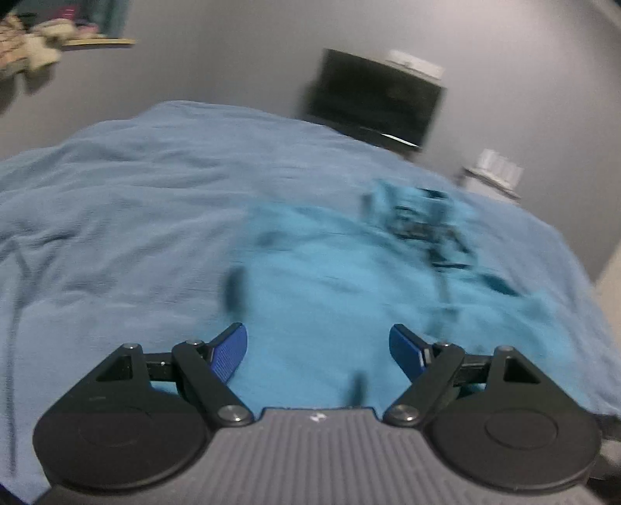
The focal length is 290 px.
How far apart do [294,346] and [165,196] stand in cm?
28.7

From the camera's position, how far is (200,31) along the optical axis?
1786 millimetres

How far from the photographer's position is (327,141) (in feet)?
2.852

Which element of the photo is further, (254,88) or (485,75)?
(254,88)

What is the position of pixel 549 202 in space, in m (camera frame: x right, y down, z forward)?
(1.980, -0.510, 1.814)

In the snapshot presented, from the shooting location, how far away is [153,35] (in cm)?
138.7

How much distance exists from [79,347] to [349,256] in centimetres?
33.2

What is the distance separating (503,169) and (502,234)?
5.352 ft

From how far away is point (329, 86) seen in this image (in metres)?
1.896

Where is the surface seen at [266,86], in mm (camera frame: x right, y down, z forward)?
(-377, -1491, 2124)

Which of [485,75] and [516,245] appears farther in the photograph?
[485,75]

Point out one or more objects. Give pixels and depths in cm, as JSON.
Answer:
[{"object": "turquoise hoodie", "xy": [342, 295], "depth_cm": 32.5}]

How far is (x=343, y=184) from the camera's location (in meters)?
0.611

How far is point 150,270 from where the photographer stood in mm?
265

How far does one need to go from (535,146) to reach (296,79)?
78.37 inches

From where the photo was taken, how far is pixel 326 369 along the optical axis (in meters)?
0.243

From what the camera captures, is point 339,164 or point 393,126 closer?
point 339,164

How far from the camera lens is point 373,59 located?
1.723 m
